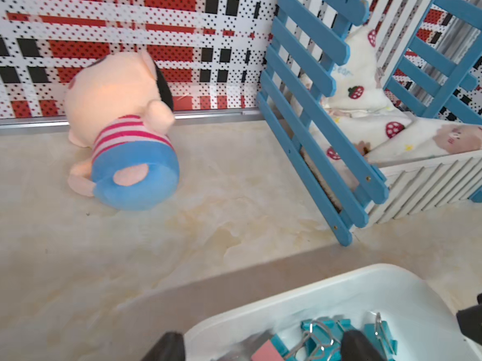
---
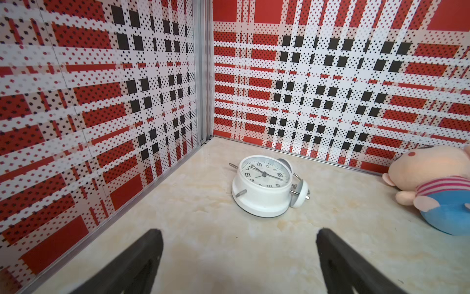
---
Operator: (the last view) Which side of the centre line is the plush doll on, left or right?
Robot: right
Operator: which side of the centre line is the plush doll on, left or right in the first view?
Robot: left
